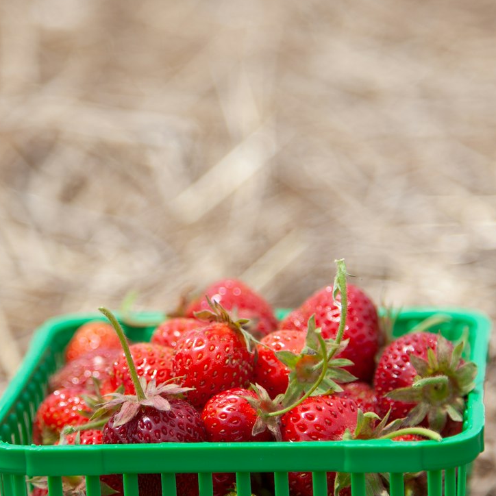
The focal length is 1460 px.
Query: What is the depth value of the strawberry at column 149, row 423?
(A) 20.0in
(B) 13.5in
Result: (B) 13.5in
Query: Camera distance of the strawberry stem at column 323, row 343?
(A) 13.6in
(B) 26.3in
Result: (A) 13.6in
